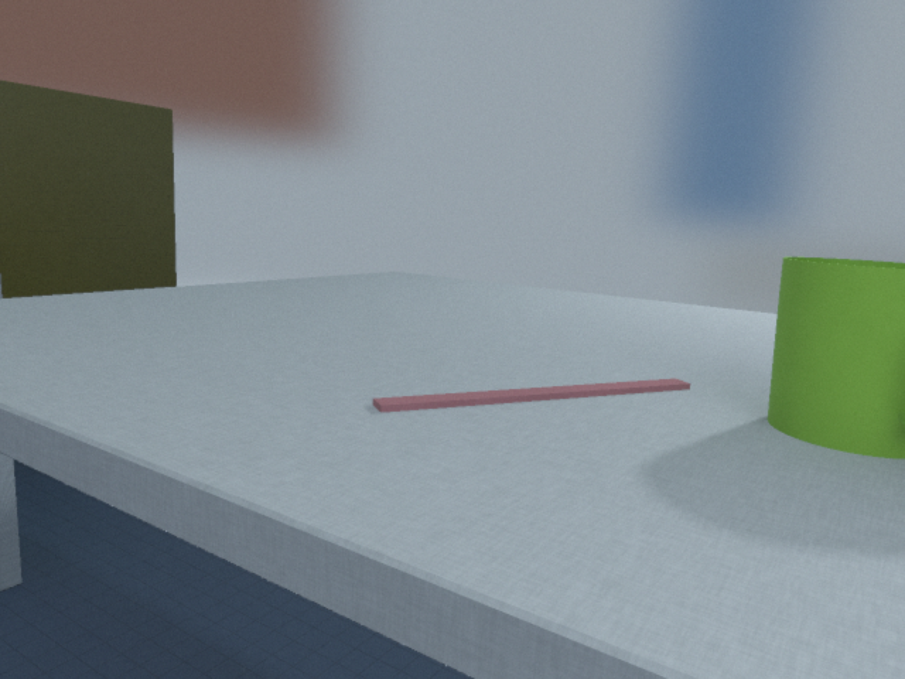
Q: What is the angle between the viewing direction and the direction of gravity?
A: ~80°
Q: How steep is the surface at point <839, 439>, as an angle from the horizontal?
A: ~88°
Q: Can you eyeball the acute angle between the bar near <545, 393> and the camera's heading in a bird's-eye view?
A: ~66°
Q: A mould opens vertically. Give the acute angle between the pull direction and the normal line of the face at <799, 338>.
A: ~88°
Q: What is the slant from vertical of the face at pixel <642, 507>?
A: ~90°
